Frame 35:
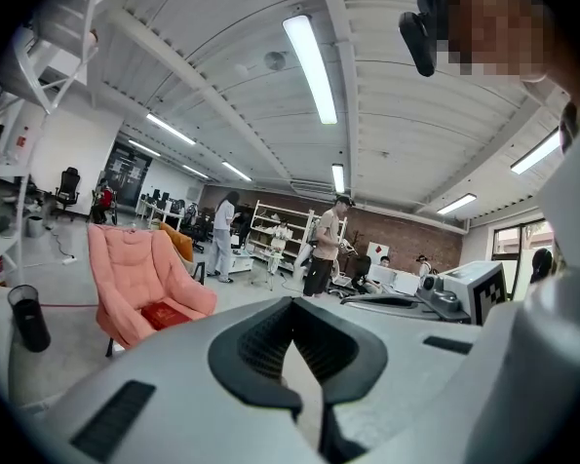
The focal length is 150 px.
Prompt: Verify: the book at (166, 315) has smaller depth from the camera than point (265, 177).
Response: yes

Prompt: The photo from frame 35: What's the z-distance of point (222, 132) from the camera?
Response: approx. 2.75 m

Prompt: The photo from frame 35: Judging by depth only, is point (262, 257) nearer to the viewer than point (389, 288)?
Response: no

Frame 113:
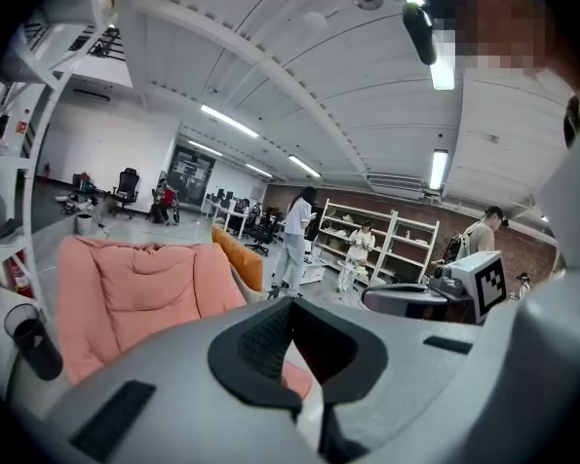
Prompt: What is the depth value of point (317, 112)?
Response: approx. 1.83 m

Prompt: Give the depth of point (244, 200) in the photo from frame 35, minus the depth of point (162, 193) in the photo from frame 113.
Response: 2.54 m

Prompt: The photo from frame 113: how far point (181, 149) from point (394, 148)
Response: approx. 6.35 m

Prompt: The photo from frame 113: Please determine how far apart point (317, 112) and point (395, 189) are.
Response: approx. 2.75 m

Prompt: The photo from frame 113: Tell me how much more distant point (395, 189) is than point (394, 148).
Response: approx. 1.04 m

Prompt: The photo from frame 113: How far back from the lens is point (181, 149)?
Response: approx. 4.17 m

